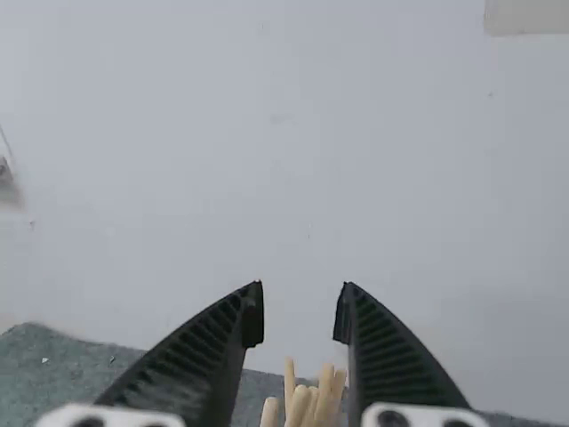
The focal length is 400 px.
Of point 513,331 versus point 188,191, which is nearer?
point 513,331

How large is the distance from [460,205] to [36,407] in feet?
1.733

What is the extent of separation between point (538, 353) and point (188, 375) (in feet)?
1.233

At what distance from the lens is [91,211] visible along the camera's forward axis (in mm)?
470

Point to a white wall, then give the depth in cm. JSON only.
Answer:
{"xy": [267, 133], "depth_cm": 35.5}

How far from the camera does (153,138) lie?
0.397 metres

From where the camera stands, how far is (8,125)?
0.451 metres

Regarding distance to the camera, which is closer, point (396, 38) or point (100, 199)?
point (396, 38)

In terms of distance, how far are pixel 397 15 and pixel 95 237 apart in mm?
411

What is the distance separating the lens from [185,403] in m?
0.079

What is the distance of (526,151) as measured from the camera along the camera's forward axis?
289 mm

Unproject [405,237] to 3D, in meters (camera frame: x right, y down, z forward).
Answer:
(0.098, 0.020, 0.351)

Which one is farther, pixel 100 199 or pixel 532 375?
pixel 100 199

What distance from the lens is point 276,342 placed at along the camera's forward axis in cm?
45.9

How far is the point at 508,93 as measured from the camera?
0.280 m

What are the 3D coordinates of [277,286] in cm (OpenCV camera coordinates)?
(-1.7, 7.7, 42.5)

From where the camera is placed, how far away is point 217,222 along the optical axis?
41.7 centimetres

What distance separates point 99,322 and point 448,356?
456 mm
